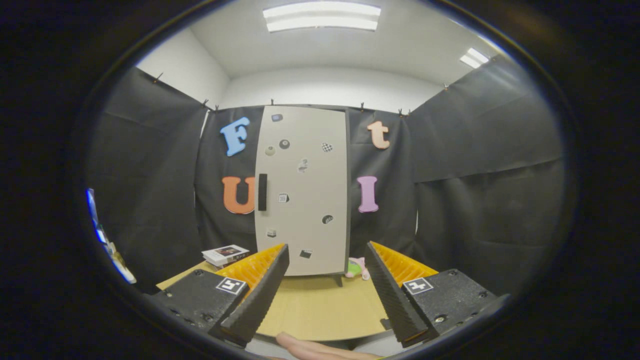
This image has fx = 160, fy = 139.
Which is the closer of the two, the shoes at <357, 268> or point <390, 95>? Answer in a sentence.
Between the shoes at <357, 268> and point <390, 95>, the one more in the foreground is the shoes at <357, 268>.
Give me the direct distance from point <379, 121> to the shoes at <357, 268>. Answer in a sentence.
The Euclidean distance from point <379, 121> to the shoes at <357, 268> measures 1.35 meters.
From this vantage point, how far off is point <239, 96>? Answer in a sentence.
The image puts point <239, 96> at a depth of 1.74 meters.
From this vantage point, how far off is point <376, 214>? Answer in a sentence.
The z-distance from the camera to point <376, 214> is 1.30 meters.
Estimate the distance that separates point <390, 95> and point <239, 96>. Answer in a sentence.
Taking depth into account, point <390, 95> and point <239, 96> are 2.10 meters apart.
